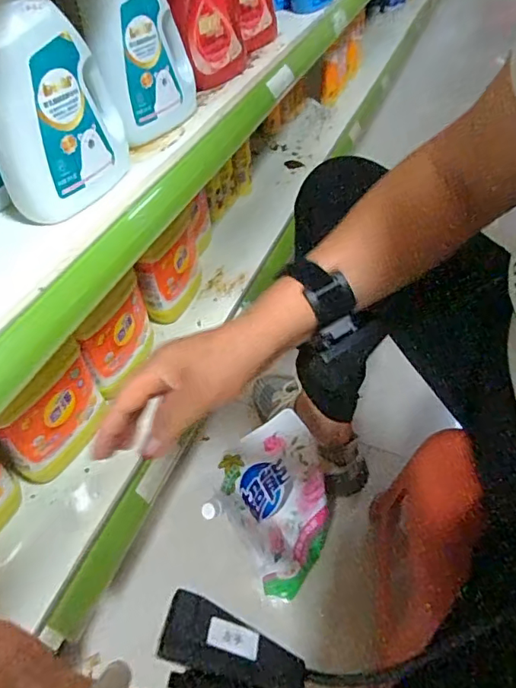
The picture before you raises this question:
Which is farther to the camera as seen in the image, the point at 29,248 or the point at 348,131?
the point at 348,131

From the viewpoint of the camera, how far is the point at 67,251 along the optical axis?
0.655m

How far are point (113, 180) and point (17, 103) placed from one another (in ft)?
0.487

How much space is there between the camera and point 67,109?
0.508 meters

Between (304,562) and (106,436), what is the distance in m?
0.424

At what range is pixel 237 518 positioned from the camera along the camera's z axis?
2.126ft

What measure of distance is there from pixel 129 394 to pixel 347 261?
199 mm

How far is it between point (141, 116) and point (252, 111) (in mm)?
207

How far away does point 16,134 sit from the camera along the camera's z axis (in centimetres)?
51.1

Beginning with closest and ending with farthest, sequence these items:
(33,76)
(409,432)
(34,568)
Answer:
(33,76)
(34,568)
(409,432)

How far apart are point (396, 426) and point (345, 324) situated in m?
0.503

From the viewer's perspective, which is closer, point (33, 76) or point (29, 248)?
point (33, 76)

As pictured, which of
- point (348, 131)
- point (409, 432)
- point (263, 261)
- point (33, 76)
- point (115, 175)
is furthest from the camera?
point (348, 131)

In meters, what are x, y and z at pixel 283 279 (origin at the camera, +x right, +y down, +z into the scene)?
(0.020, -0.053, 0.394)

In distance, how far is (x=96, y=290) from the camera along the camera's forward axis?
53.9cm

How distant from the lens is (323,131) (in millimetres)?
1344

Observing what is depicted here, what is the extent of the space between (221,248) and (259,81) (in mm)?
346

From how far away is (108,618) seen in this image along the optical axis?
0.746m

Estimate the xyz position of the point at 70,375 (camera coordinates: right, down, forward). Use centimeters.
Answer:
(-25.6, 4.0, 68.4)

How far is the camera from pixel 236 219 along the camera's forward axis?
110.5 centimetres

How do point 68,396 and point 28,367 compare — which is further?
point 68,396

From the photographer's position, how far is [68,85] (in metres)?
0.499

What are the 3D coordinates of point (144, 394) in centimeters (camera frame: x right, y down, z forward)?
(-8.7, 3.7, 38.6)
